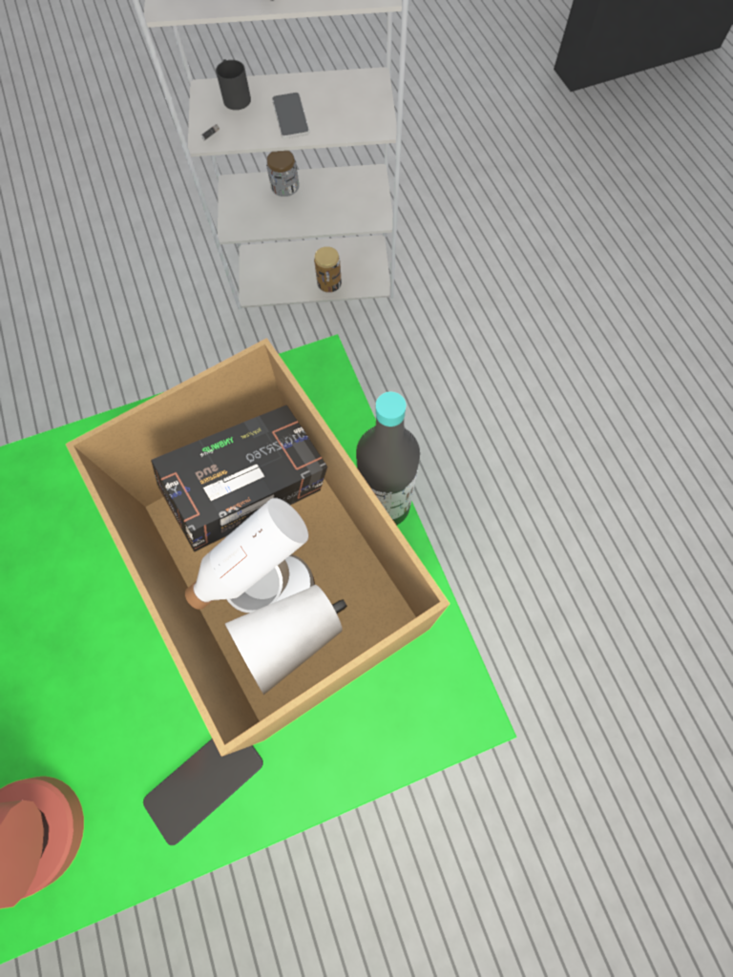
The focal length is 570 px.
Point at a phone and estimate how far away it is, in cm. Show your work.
Pixel: (198, 789)
Opposite edges: (182, 763), (220, 805)
Apparent size = sqrt((220 - 182)^2 + (805 - 763)^2) = 57 px
Real size ≈ 6.9 cm
Distance from the camera = focal length * real size / apparent size = 570 * 6.9 / 57 = 69.0 cm
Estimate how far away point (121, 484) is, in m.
0.760
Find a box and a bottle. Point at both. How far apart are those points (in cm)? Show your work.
Box: at (238, 474), depth ≈ 65.9 cm
Bottle: at (389, 457), depth ≈ 63.0 cm
Difference across the image ≈ 17.5 cm
Depth difference = 65.9 - 63.0 = 2.9 cm
Distance = sqrt(difference across the image^2 + depth difference^2) = sqrt(17.5^2 + 2.9^2) = 17.7 cm
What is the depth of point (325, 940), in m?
1.324
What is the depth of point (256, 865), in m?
1.377
